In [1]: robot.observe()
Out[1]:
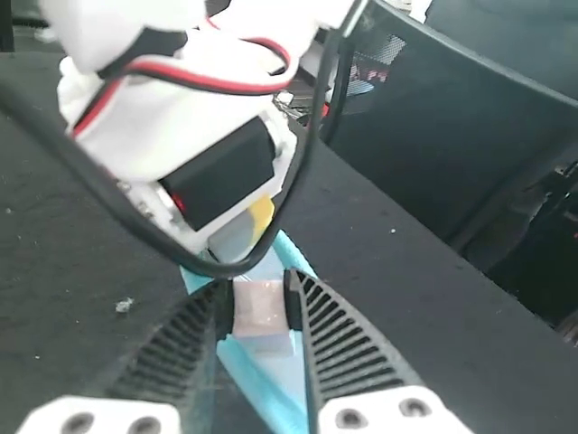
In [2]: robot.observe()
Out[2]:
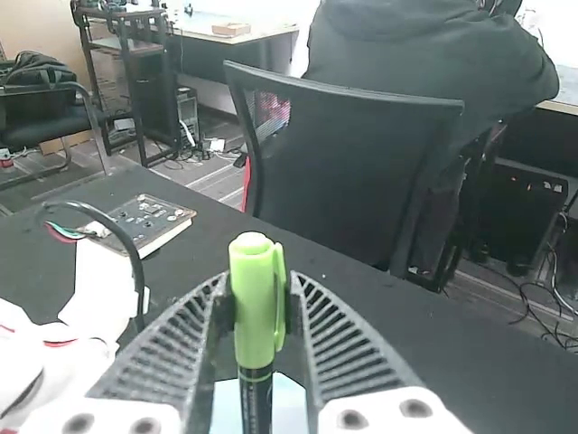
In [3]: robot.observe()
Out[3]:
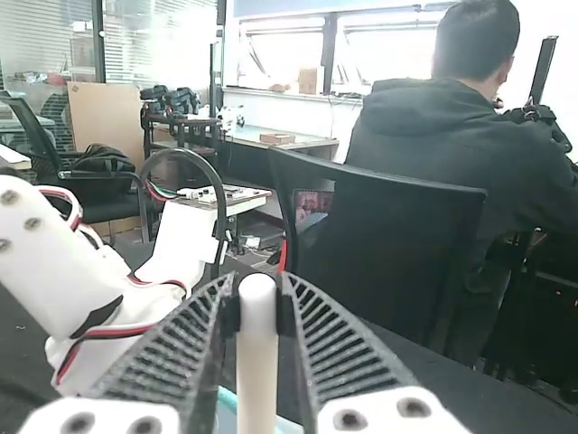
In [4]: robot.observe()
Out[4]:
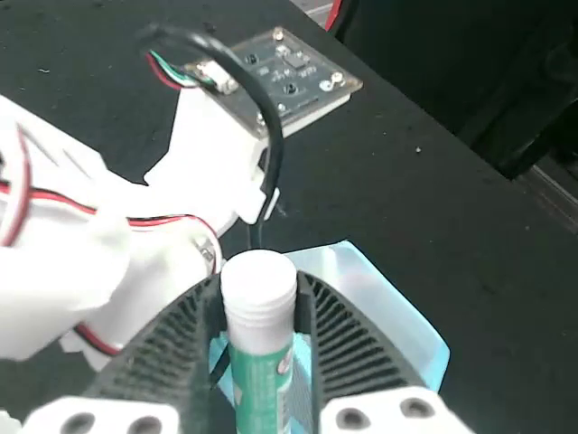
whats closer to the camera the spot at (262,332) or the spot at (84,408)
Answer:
the spot at (84,408)
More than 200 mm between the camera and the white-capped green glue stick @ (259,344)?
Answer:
no
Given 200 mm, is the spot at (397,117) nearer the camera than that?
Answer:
no
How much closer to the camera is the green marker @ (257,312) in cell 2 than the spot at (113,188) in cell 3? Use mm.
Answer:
1683 mm
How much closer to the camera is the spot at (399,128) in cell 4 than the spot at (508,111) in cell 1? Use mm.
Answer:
129 mm
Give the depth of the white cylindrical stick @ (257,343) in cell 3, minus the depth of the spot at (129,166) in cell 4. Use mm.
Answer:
-259 mm
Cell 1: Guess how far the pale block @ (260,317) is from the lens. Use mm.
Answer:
130 mm
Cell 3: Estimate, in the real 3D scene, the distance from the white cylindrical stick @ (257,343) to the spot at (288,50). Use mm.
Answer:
2929 mm
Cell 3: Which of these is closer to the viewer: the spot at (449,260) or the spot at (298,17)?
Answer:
the spot at (449,260)
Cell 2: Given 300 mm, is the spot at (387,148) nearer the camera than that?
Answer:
no
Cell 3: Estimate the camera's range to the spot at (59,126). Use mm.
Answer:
2373 mm
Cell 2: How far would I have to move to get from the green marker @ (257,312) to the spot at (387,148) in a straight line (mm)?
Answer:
595 mm
